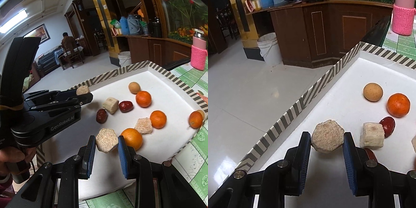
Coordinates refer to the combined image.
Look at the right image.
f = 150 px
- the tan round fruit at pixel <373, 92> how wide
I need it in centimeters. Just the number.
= 2.9
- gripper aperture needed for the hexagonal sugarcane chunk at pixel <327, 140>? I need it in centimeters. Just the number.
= 2.8
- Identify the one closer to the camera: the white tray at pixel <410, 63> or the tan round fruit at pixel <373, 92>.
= tan round fruit
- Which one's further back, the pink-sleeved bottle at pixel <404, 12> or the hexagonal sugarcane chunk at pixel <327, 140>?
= pink-sleeved bottle
